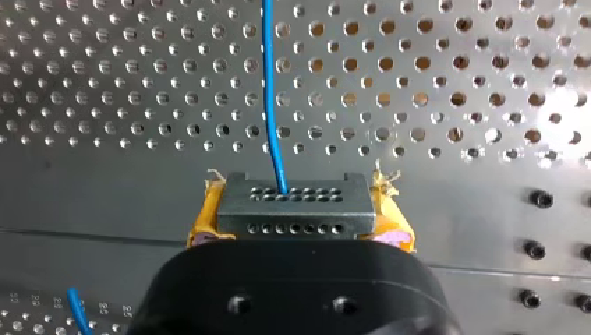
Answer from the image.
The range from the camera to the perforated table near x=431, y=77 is 0.233 m.
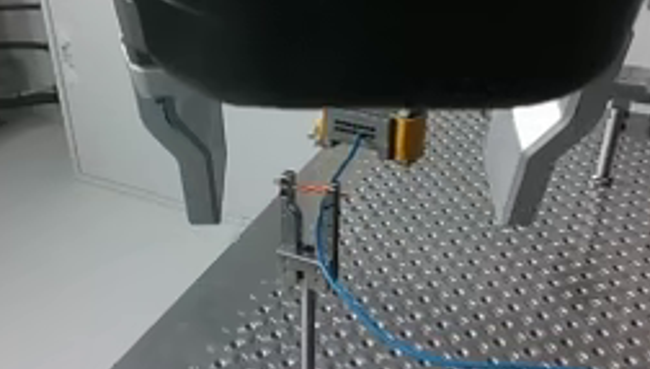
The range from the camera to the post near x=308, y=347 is 0.454 m.
